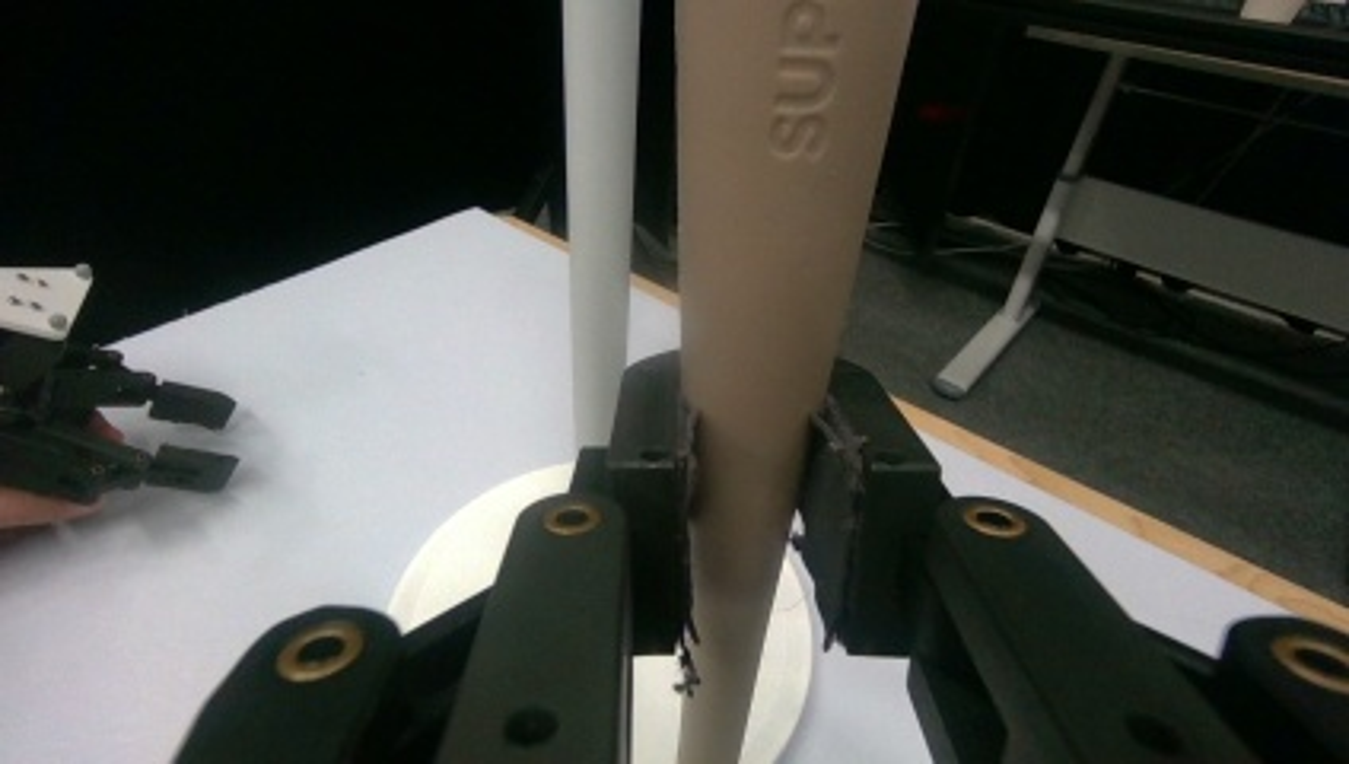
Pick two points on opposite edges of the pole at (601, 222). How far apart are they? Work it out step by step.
Real size ≈ 2.0 cm
Edges: (567, 222), (631, 222)
Apparent size = 631 − 567 = 64 px
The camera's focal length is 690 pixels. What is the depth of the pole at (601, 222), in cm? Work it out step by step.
Depth = focal length × real size ÷ apparent size = 690 × 2.0 ÷ 64 = 21.6 cm
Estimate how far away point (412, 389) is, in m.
0.48
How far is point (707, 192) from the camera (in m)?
0.07
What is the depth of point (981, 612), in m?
0.06
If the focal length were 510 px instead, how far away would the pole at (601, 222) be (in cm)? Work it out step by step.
Depth = focal length × real size ÷ apparent size = 510 × 2.0 ÷ 64 = 15.9 cm
